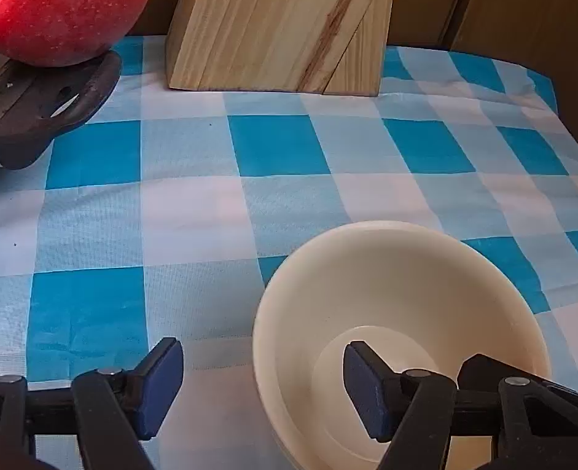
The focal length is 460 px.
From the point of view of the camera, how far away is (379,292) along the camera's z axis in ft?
0.596

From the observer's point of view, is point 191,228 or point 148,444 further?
point 191,228

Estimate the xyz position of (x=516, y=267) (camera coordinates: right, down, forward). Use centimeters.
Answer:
(13.9, 1.9, 25.4)

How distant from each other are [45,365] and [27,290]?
40 mm

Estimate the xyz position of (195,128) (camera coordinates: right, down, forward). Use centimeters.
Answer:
(-5.8, -6.6, 27.6)

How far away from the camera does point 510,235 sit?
0.884ft

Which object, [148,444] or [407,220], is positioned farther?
[407,220]

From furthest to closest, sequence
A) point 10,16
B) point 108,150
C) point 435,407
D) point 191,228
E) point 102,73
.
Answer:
point 108,150
point 191,228
point 102,73
point 10,16
point 435,407

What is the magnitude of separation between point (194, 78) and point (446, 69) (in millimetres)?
234

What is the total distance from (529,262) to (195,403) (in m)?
0.213

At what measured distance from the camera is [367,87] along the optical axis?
0.329m

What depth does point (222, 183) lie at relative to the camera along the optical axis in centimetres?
25.1

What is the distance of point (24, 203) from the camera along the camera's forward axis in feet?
0.710

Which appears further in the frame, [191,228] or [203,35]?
[203,35]

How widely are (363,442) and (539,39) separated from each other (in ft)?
1.464

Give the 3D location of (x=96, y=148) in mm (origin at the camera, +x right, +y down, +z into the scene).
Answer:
(-114, -52, 251)

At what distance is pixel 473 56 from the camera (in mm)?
406

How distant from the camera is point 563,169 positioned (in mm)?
336

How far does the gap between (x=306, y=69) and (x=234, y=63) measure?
5.2cm

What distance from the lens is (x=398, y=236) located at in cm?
17.4

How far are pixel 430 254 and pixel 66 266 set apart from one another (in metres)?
0.164

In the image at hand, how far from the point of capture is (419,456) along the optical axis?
0.222 ft

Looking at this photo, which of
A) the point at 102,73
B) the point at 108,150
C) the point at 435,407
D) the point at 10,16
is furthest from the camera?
the point at 108,150
